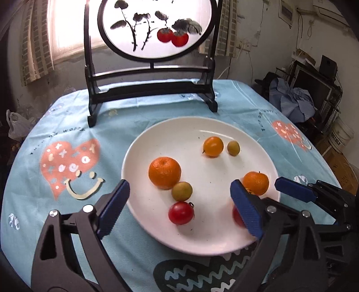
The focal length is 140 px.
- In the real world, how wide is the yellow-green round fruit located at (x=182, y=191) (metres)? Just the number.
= 0.028
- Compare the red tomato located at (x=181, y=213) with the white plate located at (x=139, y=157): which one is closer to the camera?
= red tomato
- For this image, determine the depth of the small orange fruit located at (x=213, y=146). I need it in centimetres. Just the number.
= 23.6
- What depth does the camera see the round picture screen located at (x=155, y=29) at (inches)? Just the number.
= 10.0
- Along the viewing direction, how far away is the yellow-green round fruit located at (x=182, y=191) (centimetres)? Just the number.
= 16.5
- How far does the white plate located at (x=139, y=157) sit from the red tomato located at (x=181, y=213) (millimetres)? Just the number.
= 113
